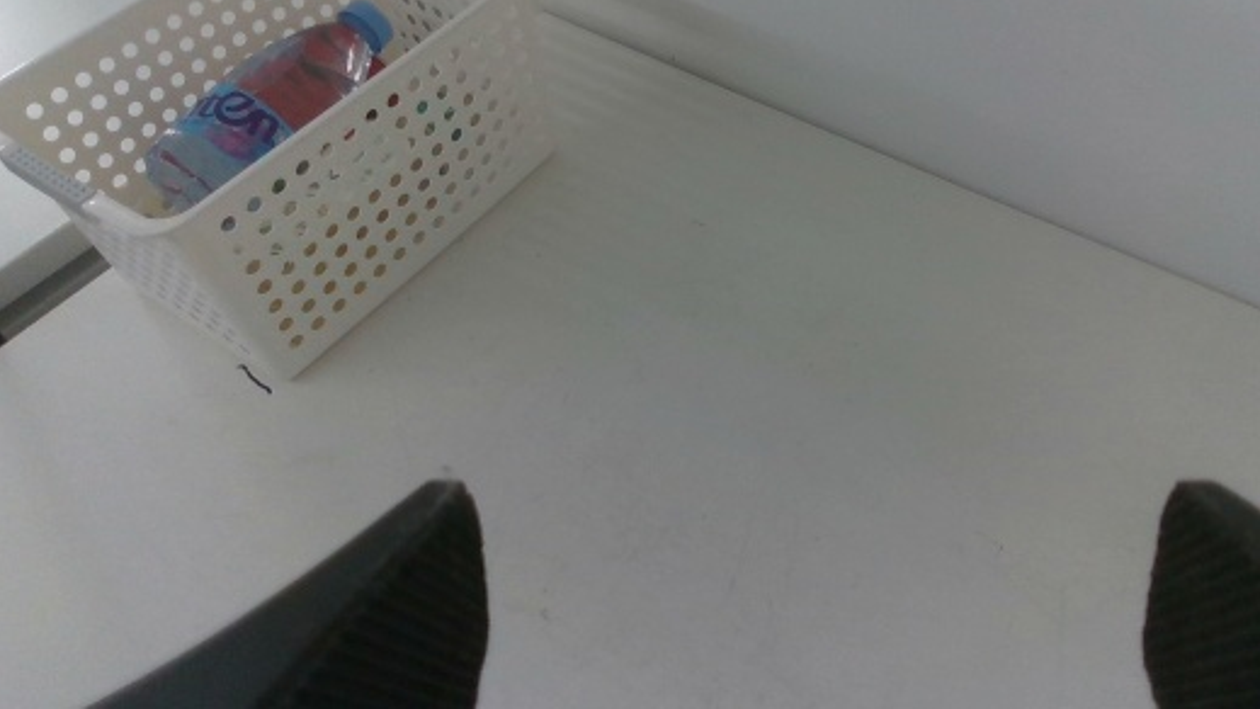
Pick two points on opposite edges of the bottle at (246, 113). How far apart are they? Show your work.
Real size ≈ 16.3 cm
Edge pixels: (152, 181), (383, 16)
Size in pixels = √((383 - 152)² + (181 - 16)²) = 284 px
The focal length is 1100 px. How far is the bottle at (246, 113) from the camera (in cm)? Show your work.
Distance from the camera = focal length · real size / size in pixels = 1100 · 16.3 / 284 = 63.1 cm
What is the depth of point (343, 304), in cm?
62.8
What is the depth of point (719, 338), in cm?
63.4
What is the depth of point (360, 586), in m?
0.09
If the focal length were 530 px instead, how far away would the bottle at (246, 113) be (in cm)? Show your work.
Distance from the camera = focal length · real size / size in pixels = 530 · 16.3 / 284 = 30.4 cm
